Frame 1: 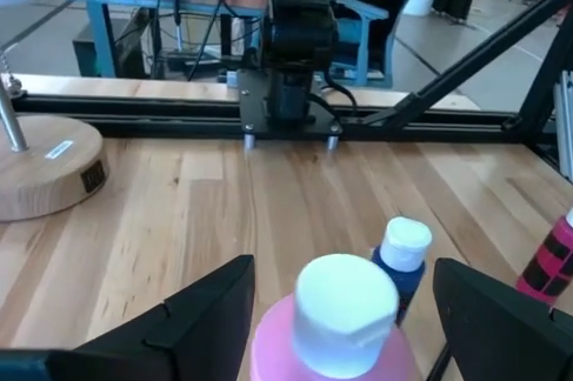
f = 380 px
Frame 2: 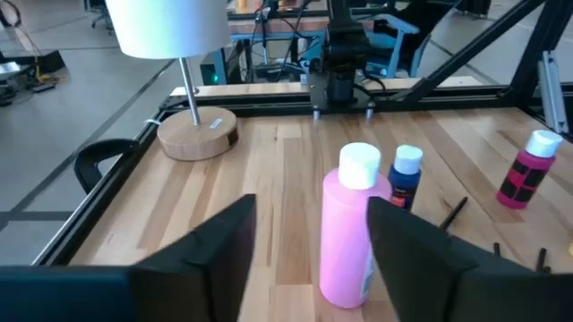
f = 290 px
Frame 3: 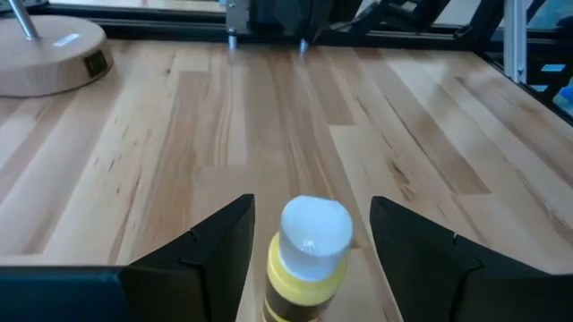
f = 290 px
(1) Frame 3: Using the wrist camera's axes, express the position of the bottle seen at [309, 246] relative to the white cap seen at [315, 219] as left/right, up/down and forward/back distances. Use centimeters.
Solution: 0.3cm to the left, 0.9cm down, 0.5cm back.
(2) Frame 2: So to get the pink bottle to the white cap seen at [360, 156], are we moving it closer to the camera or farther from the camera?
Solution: Closer.
